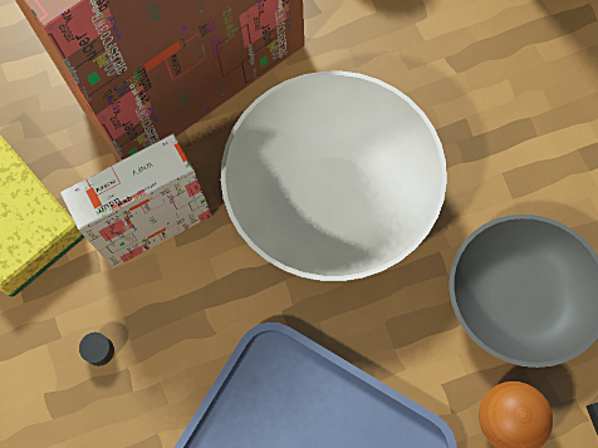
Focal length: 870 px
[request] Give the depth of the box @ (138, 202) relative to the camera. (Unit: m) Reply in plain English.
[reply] The distance between the camera and the box @ (138, 202) comes out to 0.516 meters.
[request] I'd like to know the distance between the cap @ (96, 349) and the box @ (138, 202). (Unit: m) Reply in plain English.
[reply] The cap @ (96, 349) and the box @ (138, 202) are 0.111 meters apart.
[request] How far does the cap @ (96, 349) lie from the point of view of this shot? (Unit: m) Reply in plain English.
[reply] Relative to the camera, the cap @ (96, 349) sits at a depth of 0.561 meters.
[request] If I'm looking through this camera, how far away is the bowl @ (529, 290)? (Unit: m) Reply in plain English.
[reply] Along the camera's viewing axis, the bowl @ (529, 290) is 0.577 meters out.
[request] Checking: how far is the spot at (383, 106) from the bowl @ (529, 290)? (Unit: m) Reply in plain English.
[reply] As the crow flies, the spot at (383, 106) to the bowl @ (529, 290) is 0.154 meters.
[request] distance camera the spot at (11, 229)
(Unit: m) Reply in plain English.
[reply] The spot at (11, 229) is at a depth of 0.572 meters.
